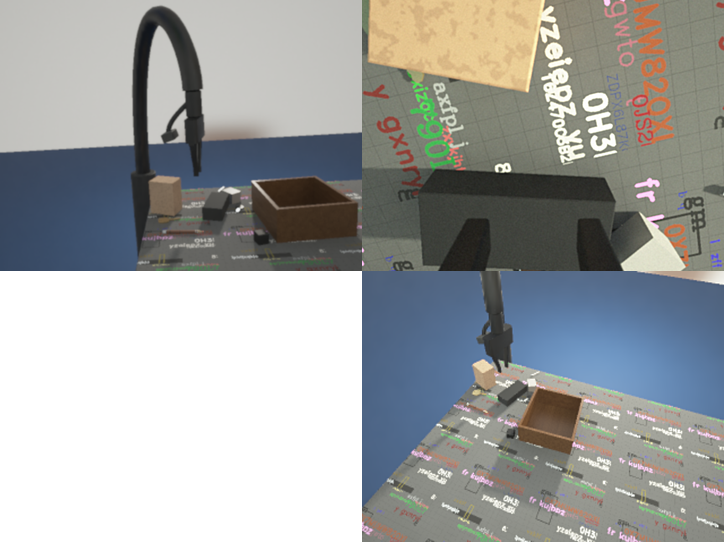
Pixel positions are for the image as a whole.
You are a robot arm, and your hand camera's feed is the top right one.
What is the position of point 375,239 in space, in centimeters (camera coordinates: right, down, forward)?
(-11.8, 7.3, 21.9)

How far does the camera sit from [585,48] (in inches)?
7.11

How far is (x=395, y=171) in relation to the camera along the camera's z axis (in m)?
0.203

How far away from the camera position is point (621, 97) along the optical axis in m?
0.190

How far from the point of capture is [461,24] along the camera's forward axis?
0.093 meters

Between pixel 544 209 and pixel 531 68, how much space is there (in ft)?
0.332

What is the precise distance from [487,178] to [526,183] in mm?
25

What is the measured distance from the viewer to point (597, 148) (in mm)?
201

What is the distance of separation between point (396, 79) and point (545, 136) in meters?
0.095

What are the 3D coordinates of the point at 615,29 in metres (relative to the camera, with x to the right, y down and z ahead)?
(0.041, -0.061, 0.178)

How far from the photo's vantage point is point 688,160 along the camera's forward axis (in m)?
0.204

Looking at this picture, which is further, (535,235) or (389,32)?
(535,235)

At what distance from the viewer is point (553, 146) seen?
199mm

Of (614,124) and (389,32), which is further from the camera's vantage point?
(614,124)

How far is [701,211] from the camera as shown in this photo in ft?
0.711
